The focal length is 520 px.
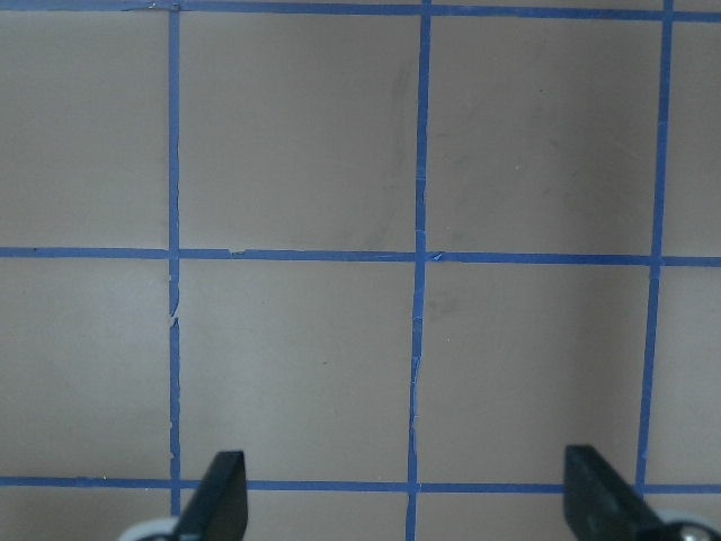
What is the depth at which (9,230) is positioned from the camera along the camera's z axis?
51.4 centimetres

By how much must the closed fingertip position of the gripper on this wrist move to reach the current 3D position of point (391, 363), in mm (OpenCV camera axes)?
(18, 34, 369)

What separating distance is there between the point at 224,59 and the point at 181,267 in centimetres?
20.6

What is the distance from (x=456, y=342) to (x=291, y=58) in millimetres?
323

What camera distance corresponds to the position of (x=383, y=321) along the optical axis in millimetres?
526

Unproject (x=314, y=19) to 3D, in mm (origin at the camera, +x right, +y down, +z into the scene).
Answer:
(-45, -242, 501)

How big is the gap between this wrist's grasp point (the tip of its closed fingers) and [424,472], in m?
0.410

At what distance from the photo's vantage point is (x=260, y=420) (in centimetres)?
53.2

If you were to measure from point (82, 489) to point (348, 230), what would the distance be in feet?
1.252

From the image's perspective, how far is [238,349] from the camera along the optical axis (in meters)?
0.526

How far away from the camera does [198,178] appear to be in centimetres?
51.2

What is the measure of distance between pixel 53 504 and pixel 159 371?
0.593ft

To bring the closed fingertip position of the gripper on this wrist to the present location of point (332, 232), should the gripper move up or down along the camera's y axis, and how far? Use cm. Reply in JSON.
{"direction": "up", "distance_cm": 9.7}

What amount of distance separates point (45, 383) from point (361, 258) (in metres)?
0.343

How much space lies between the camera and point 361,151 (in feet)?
1.680

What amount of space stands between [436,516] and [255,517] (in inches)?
7.40

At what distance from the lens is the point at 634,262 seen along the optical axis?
0.524 m

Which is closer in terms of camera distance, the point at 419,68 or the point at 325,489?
the point at 419,68

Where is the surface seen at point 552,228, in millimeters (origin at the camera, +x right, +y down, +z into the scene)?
(189, -44, 520)

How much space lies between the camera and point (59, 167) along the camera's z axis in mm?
509

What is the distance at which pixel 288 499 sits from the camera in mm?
540

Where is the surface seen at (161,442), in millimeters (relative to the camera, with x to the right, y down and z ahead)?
(-204, 173, 532)

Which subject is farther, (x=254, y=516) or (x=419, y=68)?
(x=254, y=516)

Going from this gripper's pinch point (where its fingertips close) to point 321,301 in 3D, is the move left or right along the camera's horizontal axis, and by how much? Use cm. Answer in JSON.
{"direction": "left", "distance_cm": 5.3}
